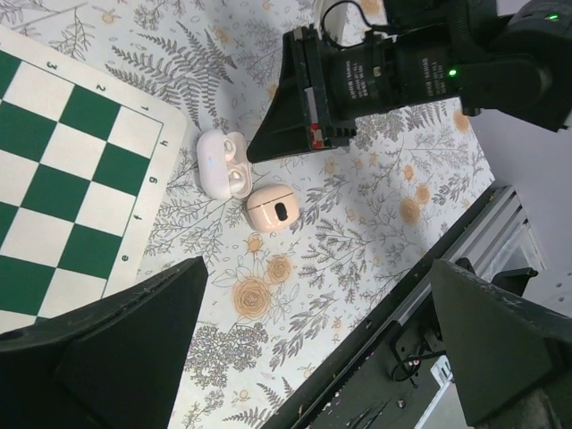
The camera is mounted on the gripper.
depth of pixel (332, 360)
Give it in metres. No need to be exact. 0.43 metres
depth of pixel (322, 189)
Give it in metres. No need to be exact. 0.45 metres
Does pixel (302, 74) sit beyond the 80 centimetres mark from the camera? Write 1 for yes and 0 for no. 0
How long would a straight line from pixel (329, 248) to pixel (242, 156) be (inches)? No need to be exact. 6 inches
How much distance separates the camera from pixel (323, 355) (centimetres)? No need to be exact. 42 centimetres
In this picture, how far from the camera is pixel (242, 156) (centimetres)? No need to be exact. 40 centimetres
